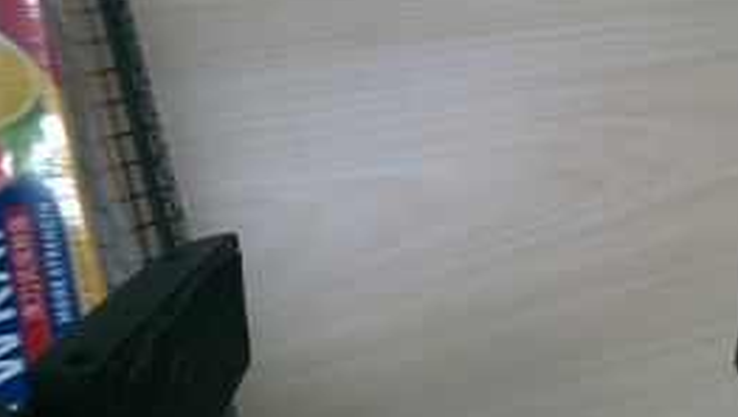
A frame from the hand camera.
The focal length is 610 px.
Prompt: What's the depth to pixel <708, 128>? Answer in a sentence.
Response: The camera is 29.9 centimeters from pixel <708, 128>.

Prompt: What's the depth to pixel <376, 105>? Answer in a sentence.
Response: The camera is 27.3 centimeters from pixel <376, 105>.

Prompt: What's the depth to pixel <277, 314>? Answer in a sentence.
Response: The camera is 25.3 centimeters from pixel <277, 314>.

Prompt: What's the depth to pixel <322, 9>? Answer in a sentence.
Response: The camera is 27.6 centimeters from pixel <322, 9>.

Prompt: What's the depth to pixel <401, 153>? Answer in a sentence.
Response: The camera is 27.1 centimeters from pixel <401, 153>.

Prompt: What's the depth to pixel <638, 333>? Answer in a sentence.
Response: The camera is 27.6 centimeters from pixel <638, 333>.

